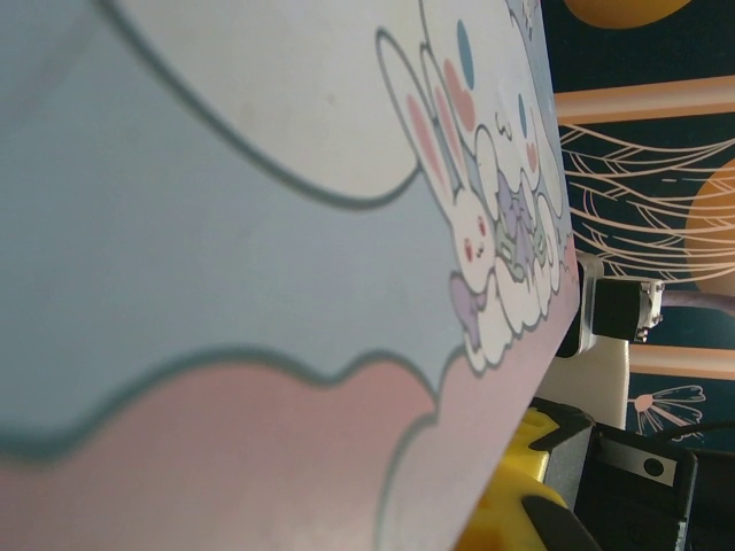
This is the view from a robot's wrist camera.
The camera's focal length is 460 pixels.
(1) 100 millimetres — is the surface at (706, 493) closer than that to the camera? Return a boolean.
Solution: False
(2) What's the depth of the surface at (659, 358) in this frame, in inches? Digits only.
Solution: 25.0
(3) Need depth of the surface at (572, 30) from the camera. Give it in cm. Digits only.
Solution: 57.9
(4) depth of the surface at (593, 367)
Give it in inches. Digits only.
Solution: 7.4
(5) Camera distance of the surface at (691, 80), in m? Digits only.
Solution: 0.550
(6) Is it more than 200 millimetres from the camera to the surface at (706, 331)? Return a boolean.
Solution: True
